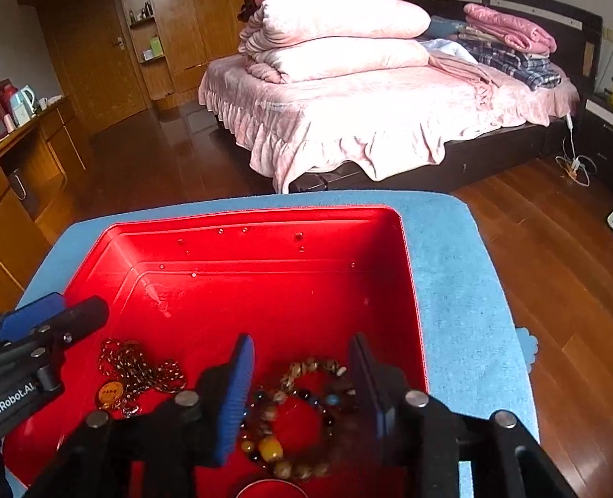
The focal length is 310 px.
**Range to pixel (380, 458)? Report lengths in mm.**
63

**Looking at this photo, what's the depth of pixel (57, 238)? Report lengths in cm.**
113.8

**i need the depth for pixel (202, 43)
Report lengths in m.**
2.465

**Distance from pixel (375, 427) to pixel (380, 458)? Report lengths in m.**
0.009

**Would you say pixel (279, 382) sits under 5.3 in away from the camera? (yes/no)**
no

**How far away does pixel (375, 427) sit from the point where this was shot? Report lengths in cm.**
6.8

